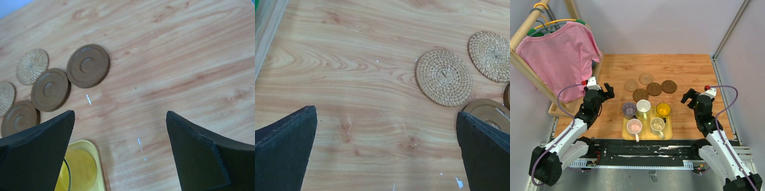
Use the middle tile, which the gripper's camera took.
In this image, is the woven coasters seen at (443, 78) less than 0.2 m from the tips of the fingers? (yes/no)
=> No
